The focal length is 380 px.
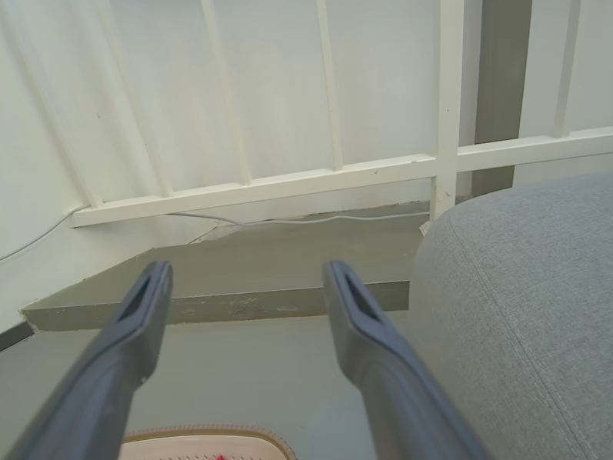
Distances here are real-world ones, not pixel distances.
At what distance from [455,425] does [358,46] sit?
900mm

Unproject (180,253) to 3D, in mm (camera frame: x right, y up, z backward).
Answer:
(-336, -64, -968)

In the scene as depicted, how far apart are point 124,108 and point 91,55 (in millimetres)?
132

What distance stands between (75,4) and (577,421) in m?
1.023

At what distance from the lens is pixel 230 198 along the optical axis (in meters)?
0.815

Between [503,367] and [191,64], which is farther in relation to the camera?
[191,64]

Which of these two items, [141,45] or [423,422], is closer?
[423,422]

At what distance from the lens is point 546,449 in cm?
23.8

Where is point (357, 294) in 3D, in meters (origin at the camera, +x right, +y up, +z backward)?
(0.013, -0.016, -0.099)

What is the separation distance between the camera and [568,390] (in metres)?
0.251

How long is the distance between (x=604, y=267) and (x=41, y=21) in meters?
0.987

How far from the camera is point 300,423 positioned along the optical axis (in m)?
0.584

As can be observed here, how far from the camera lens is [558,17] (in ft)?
2.687

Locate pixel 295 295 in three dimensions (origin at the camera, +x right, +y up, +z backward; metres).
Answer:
(-0.022, -0.134, -0.773)

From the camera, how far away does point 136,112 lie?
0.729 m

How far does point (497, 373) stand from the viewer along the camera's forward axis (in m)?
0.295

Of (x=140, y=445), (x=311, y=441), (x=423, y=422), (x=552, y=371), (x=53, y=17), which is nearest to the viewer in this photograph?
(x=423, y=422)

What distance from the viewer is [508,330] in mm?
309

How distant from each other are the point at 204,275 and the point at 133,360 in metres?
0.812

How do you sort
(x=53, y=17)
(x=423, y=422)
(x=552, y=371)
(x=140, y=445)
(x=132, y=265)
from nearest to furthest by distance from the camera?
(x=423, y=422) → (x=552, y=371) → (x=140, y=445) → (x=53, y=17) → (x=132, y=265)

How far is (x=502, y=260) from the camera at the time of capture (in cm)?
36.3

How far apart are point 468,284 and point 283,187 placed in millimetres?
491

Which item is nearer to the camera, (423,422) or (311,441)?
(423,422)
